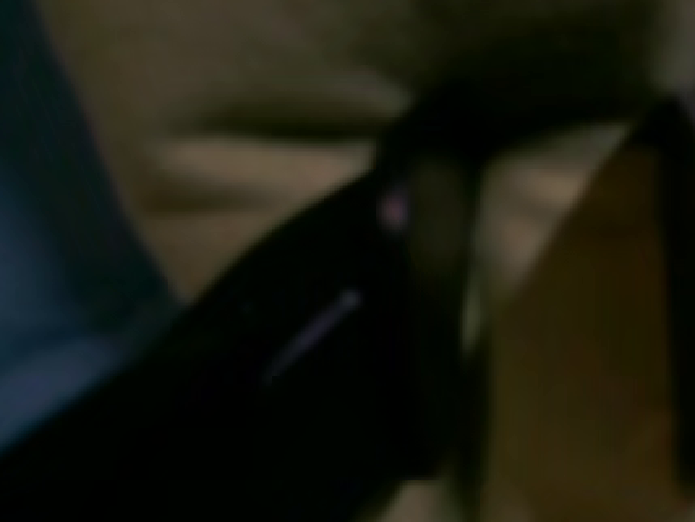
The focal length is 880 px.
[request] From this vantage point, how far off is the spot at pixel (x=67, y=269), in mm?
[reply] 144 mm
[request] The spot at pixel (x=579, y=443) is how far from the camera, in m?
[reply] 0.105 m
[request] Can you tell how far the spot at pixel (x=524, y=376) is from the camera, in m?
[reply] 0.106 m
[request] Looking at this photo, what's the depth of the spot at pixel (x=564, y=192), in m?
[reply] 0.102 m
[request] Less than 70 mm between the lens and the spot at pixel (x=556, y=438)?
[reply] no
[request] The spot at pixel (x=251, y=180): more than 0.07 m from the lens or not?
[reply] yes
